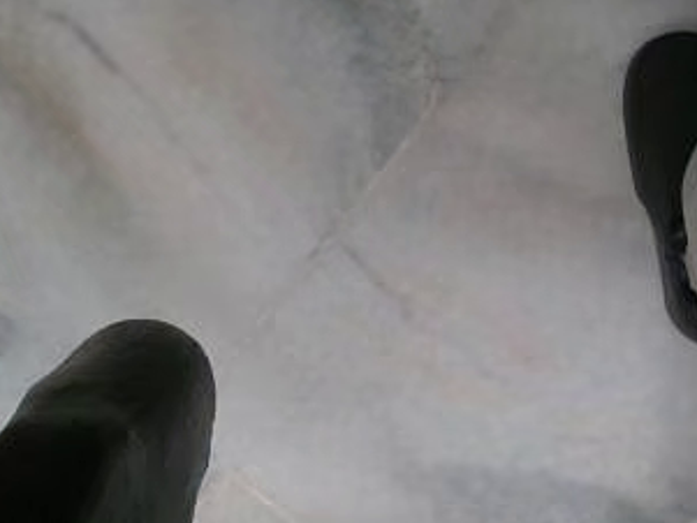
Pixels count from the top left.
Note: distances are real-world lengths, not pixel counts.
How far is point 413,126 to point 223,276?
Roughly 162 millimetres in a straight line.
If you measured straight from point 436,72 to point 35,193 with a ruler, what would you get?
They're about 279 millimetres apart.
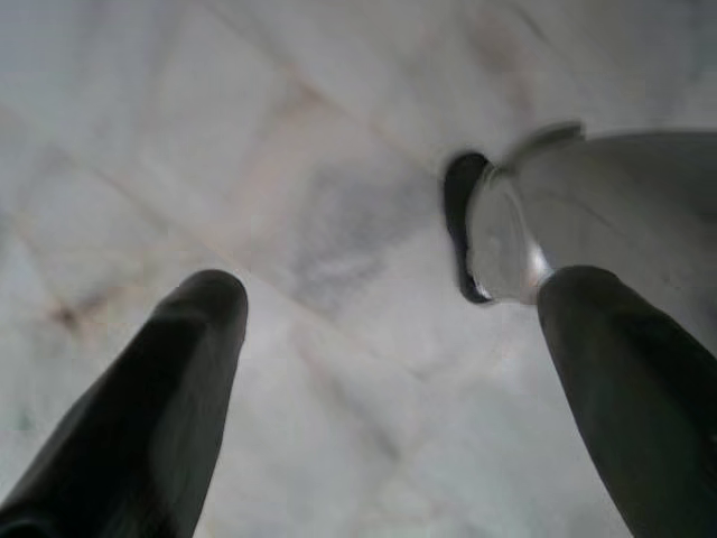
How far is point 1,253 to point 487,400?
Roughly 692 millimetres in a straight line.
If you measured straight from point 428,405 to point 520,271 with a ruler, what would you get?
They're about 451 millimetres apart.
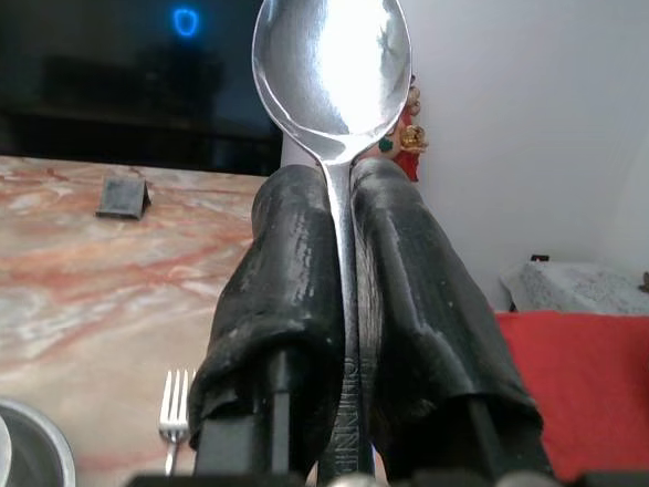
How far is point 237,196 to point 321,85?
Roughly 730 millimetres in a straight line.
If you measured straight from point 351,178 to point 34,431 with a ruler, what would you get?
They're about 252 millimetres apart.
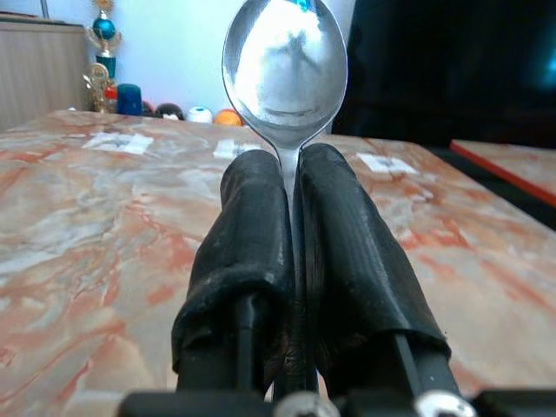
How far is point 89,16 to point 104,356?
Roughly 1249 millimetres in a straight line.
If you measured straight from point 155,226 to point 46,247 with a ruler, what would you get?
They're about 103 millimetres apart.
